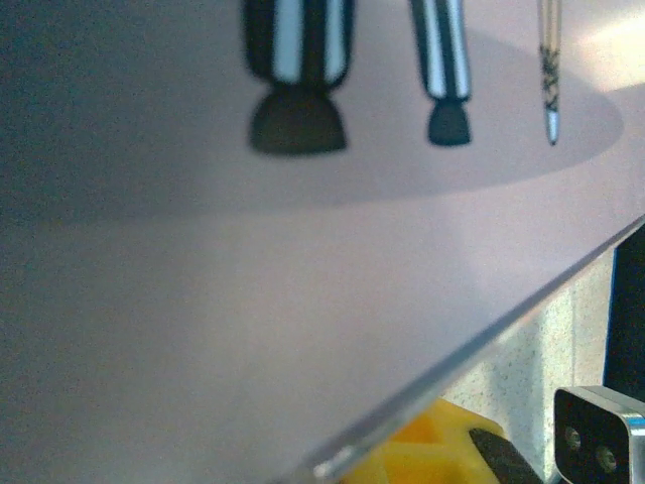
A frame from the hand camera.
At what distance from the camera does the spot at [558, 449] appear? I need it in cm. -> 17.9 cm from the camera.
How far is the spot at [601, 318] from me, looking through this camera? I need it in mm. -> About 489 mm.
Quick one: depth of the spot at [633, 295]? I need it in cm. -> It's 55.8 cm away.
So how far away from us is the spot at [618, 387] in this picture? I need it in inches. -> I'd estimate 22.5 in.
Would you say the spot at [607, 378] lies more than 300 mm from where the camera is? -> yes
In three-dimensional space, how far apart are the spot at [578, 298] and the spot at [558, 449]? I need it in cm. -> Around 27.8 cm.
